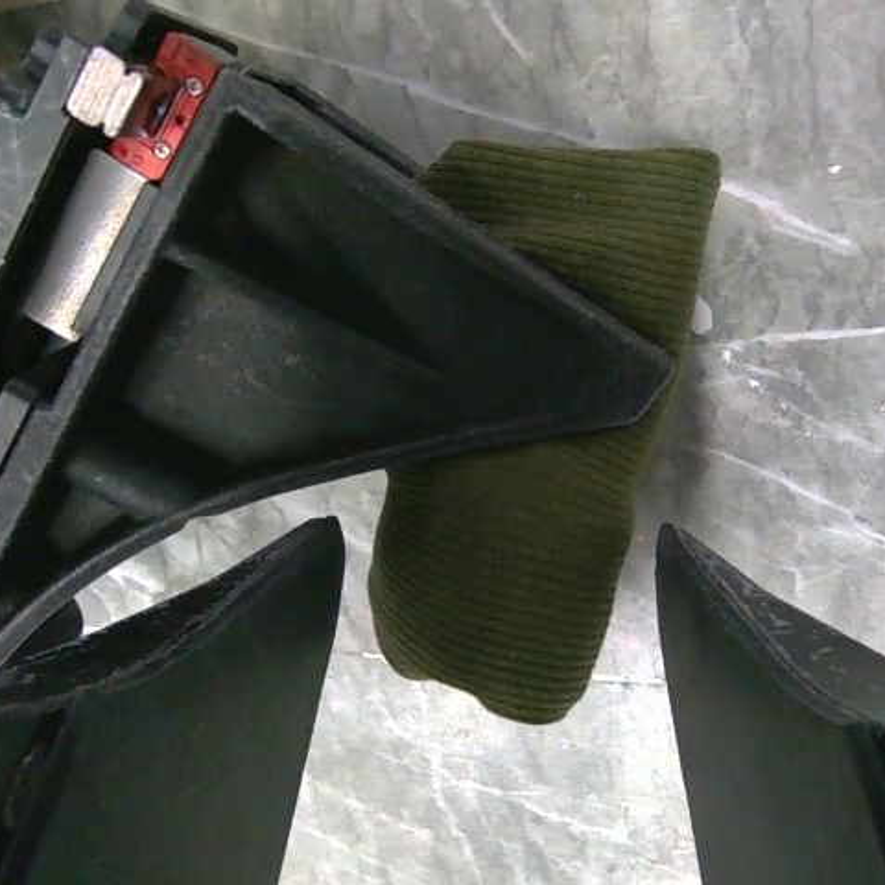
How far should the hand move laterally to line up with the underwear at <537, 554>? Close to 0.007 meters right.
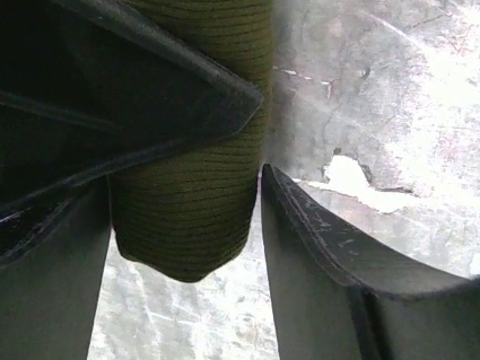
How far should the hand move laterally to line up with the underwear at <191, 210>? Close to 0.002 meters right.
